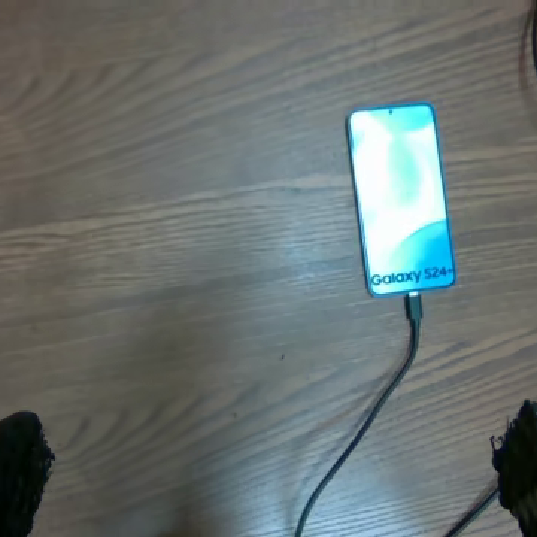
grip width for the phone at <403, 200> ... 7.7 cm
